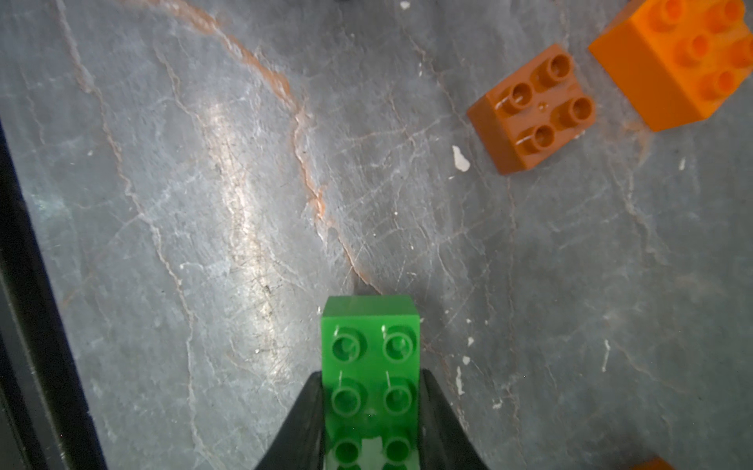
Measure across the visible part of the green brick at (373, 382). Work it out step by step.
Real size ~ 3.0 cm
Edge pixels: (322, 382), (418, 382)
Size in the image = 418 - 322 = 96 px
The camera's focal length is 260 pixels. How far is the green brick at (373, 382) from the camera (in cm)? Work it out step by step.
Depth = focal length * real size / size in the image = 260 * 3.0 / 96 = 8.1 cm
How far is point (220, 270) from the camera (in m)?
0.118
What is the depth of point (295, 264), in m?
0.119
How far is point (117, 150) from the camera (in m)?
0.111
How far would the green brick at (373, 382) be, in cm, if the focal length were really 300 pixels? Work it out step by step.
Depth = focal length * real size / size in the image = 300 * 3.0 / 96 = 9.4 cm
